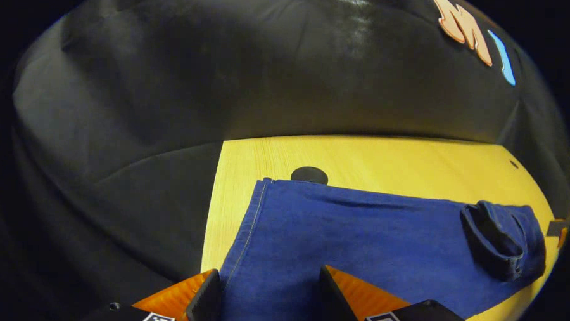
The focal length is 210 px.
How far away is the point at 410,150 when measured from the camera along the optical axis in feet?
1.21

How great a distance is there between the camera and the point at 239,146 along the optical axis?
1.242 feet

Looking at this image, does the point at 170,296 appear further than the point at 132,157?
No

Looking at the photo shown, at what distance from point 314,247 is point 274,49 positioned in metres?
0.31

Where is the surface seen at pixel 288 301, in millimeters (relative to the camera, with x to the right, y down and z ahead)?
(6, 140, 138)

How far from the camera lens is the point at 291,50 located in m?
0.27

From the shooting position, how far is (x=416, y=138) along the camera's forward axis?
411mm

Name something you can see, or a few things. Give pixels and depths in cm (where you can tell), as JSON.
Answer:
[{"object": "table", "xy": [373, 157], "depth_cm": 34.5}, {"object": "wall cloth", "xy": [354, 20]}]

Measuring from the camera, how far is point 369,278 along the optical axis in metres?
0.15

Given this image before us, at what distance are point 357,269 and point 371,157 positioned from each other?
9.34 inches

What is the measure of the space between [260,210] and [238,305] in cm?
12.8

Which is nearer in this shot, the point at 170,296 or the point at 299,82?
the point at 170,296

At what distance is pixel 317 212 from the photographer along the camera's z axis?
230 mm

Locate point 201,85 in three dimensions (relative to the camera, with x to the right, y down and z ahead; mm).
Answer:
(-133, -146, 296)

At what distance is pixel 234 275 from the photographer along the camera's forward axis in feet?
0.53

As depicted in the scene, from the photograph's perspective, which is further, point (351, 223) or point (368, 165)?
point (368, 165)

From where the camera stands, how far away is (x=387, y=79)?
313mm

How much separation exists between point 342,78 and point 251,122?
18.7cm
